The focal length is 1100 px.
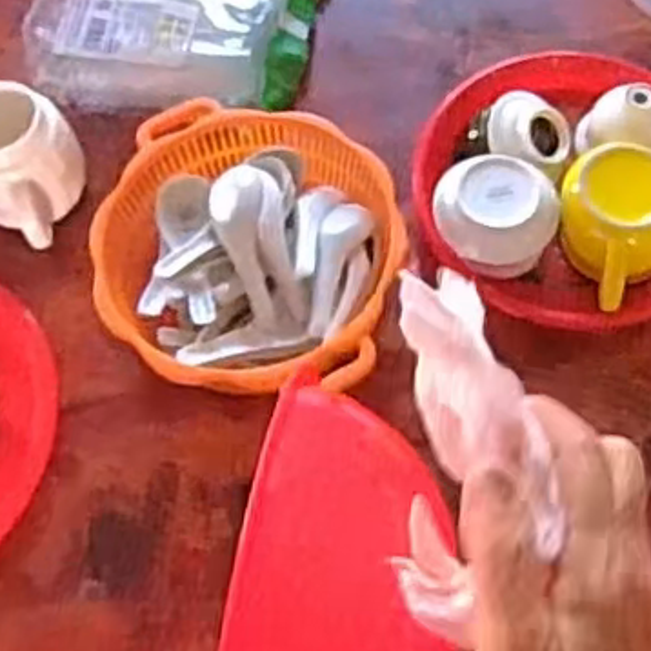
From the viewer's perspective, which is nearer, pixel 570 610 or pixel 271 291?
pixel 570 610

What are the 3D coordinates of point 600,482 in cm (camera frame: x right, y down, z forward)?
(8.7, 4.9, 34.9)

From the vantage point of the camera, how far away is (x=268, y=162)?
823 millimetres

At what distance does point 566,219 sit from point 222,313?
10.34 inches

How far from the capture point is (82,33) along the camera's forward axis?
2.965ft

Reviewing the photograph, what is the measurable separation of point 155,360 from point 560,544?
0.475m

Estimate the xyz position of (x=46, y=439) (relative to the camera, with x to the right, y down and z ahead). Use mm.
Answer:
(-190, 74, 810)

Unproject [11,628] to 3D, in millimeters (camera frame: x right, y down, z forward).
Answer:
(-197, 189, 774)

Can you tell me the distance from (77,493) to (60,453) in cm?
3.1

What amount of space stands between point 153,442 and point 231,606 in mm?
424

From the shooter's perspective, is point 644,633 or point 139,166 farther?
point 139,166

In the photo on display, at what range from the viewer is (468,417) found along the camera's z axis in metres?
0.356

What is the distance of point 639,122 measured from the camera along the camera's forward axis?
2.693 feet

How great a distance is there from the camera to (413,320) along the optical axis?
1.203ft

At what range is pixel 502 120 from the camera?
840 mm

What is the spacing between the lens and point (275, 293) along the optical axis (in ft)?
2.650

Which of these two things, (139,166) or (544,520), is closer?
(544,520)

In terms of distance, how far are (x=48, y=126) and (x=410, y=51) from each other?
1.039 ft

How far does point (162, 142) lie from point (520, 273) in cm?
29.1

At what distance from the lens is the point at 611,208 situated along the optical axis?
781mm

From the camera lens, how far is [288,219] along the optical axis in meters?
0.815
